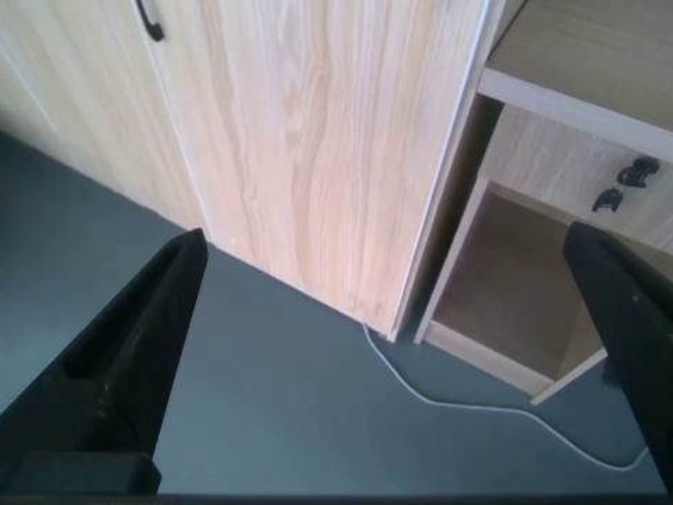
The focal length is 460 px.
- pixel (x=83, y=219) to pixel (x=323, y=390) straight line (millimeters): 756
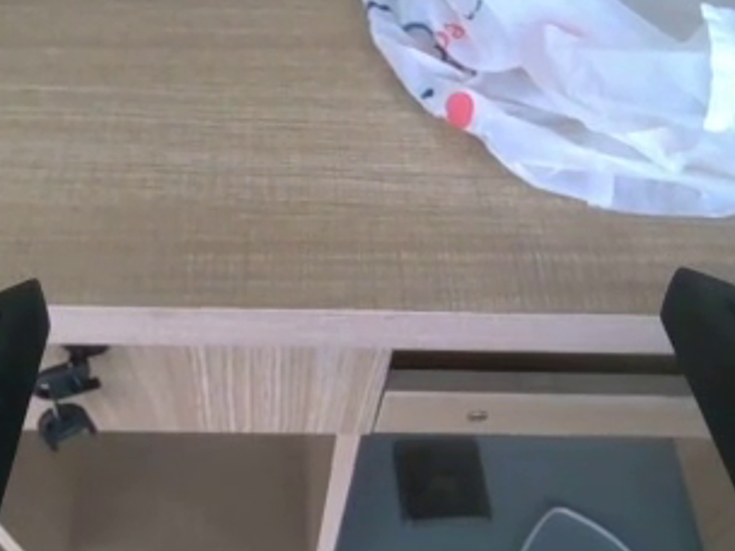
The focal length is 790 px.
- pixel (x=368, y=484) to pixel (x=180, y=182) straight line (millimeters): 744
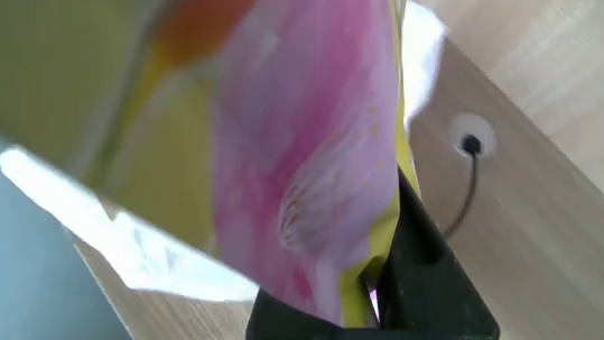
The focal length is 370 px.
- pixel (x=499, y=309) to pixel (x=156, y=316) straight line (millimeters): 322
